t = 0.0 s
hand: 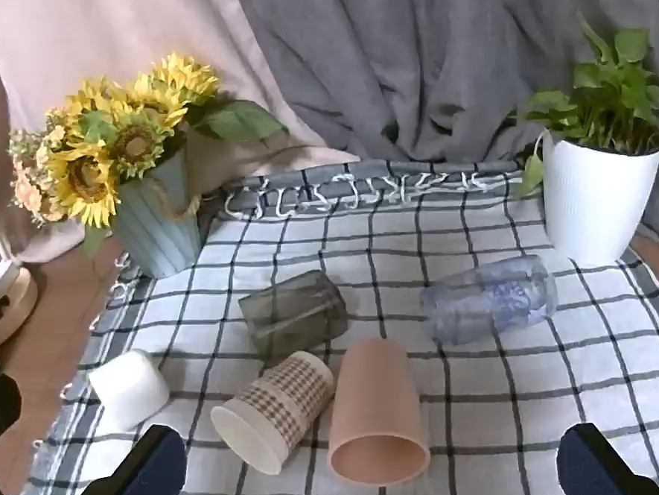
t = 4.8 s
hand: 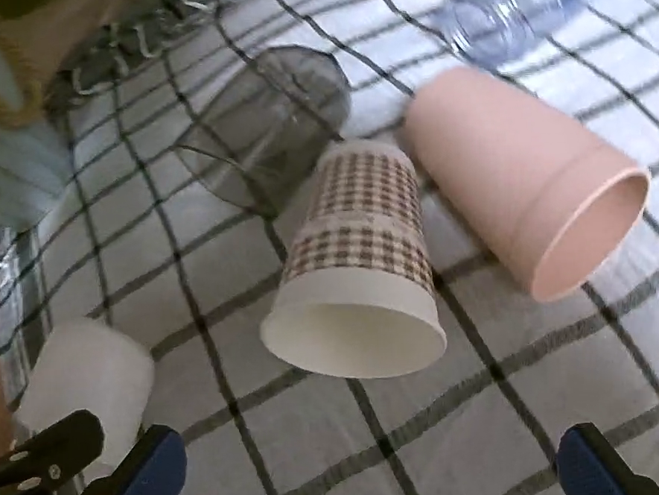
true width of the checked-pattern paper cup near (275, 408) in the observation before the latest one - 2 inches
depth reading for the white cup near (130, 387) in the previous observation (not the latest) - 15 inches
